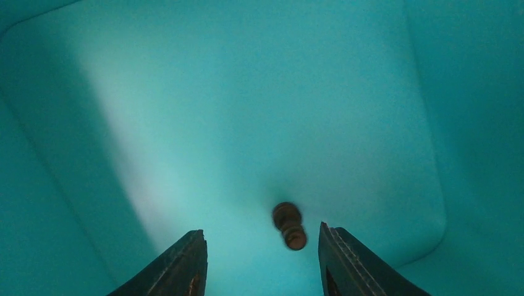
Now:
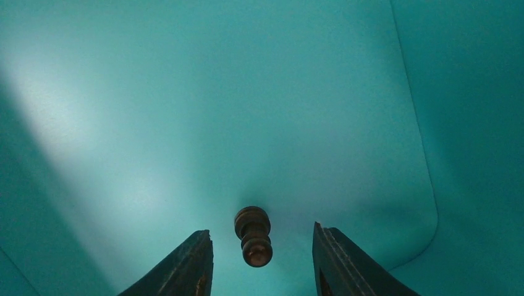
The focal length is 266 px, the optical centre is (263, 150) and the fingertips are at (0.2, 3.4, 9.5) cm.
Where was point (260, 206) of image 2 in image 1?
[292, 202]
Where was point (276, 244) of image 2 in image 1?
[308, 232]
